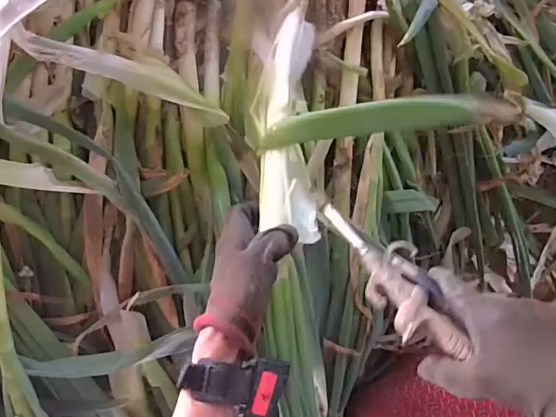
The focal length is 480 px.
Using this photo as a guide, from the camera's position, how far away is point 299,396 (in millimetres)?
445

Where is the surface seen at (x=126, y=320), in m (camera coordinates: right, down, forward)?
(-0.180, 0.131, 0.543)

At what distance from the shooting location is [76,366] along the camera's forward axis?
52.4 centimetres

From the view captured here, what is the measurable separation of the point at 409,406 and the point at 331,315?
7.63 inches

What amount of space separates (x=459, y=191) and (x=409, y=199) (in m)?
0.134

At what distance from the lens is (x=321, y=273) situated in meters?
0.625

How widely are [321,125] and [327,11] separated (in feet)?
0.773

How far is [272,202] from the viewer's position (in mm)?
467

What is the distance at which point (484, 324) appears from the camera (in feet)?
1.099

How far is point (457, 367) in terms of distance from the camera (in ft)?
1.121

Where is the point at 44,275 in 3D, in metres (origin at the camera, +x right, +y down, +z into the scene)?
(-0.297, 0.079, 0.557)

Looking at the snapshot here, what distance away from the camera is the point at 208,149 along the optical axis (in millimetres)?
616

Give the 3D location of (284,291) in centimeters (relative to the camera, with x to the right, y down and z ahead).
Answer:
(0.7, 7.9, 45.3)

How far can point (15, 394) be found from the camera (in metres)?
0.491

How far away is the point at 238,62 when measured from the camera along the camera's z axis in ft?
2.069
